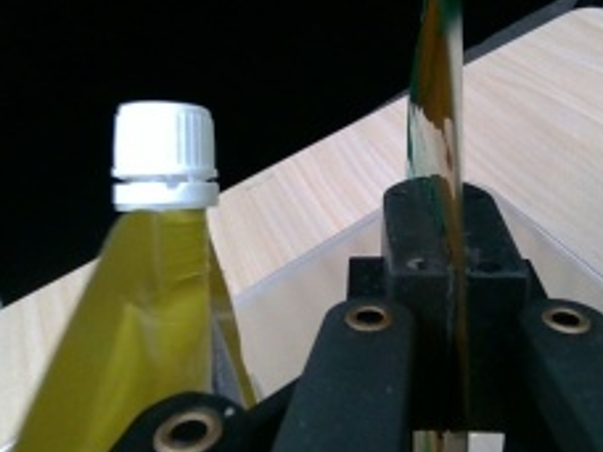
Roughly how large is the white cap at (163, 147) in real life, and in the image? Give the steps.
Real size ≈ 2.1 cm
Edges: (162, 100), (166, 206)
Apparent size = √((166 − 162)² + (206 − 100)²) = 106 px
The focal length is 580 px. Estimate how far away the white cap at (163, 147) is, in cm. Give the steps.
Depth = focal length × real size / apparent size = 580 × 2.1 / 106 = 11.5 cm
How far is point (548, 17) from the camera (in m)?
1.211
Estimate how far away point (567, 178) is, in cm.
34.2
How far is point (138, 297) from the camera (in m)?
0.095
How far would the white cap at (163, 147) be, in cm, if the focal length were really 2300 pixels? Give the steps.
Depth = focal length × real size / apparent size = 2300 × 2.1 / 106 = 45.6 cm
